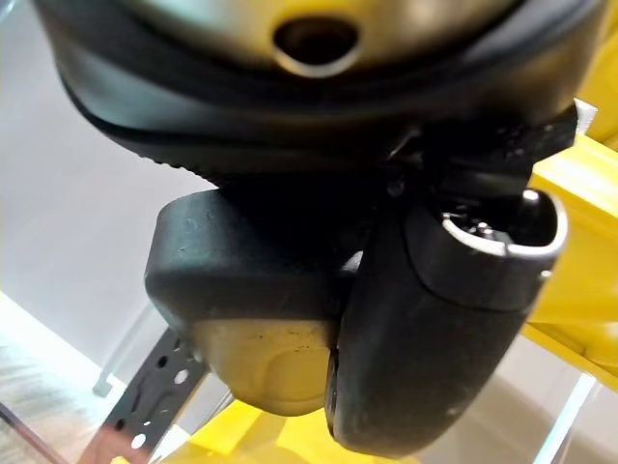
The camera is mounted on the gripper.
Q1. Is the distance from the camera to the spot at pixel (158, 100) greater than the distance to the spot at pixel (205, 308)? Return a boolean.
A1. false

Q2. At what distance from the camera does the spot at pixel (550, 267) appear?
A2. 0.062 m

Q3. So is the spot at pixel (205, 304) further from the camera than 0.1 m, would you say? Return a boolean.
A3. false

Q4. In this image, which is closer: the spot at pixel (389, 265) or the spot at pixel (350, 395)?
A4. the spot at pixel (389, 265)

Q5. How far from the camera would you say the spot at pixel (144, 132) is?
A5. 0.060 m

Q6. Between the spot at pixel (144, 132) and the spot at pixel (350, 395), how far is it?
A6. 0.087 m

